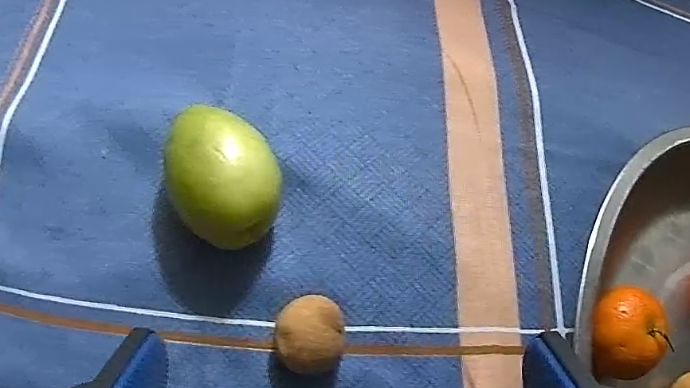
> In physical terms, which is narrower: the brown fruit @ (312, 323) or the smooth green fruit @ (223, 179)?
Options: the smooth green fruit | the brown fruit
the brown fruit
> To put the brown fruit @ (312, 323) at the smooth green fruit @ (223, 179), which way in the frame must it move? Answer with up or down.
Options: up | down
up
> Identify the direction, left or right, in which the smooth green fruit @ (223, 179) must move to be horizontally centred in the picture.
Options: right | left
right
